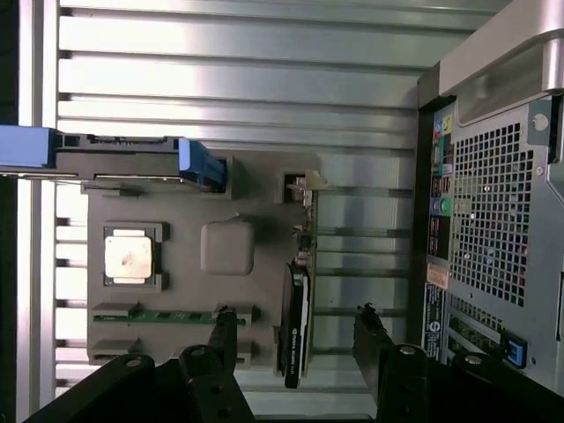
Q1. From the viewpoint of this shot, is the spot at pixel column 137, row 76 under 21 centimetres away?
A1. no

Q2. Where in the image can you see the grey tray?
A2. column 184, row 282

